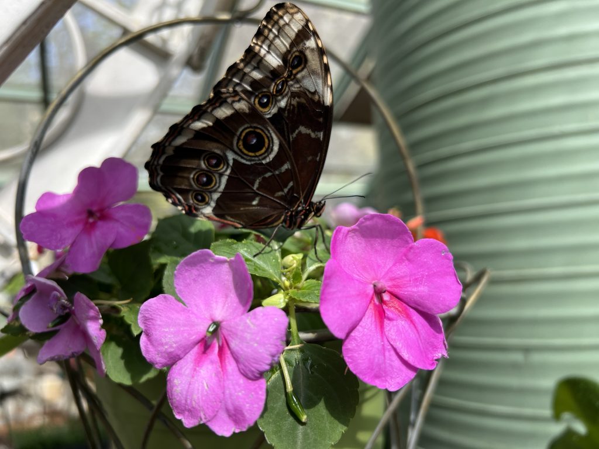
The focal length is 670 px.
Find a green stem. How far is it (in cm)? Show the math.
Pixel: (291, 394)
Opposite edges: (278, 356), (302, 422)
Size in pixels = sqrt((302 - 278)**2 + (422 - 356)**2) = 70 px
Real size ~ 2.0 cm
Depth = focal length * real size / size in pixels = 670 * 2.0 / 70 = 19.1 cm
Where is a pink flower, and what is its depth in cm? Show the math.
Pixel: (214, 343)
Opposite edges: (201, 249), (226, 434)
Size in pixels = sqrt((226 - 201)**2 + (434 - 249)**2) = 187 px
Real size ~ 5.1 cm
Depth = focal length * real size / size in pixels = 670 * 5.1 / 187 = 18.3 cm
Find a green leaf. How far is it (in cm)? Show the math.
Pixel: (252, 256)
Opposite edges: (214, 242), (280, 269)
Size in pixels = sqrt((280 - 214)**2 + (269 - 242)**2) = 71 px
Real size ~ 2.3 cm
Depth = focal length * real size / size in pixels = 670 * 2.3 / 71 = 21.7 cm
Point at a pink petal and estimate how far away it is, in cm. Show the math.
Pixel: (238, 399)
Opposite edges: (226, 345), (235, 431)
Size in pixels = sqrt((235 - 226)**2 + (431 - 345)**2) = 86 px
Real size ~ 2.3 cm
Depth = focal length * real size / size in pixels = 670 * 2.3 / 86 = 17.9 cm
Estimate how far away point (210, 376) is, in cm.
18.2
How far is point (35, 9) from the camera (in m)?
0.206
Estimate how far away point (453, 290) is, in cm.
18.9
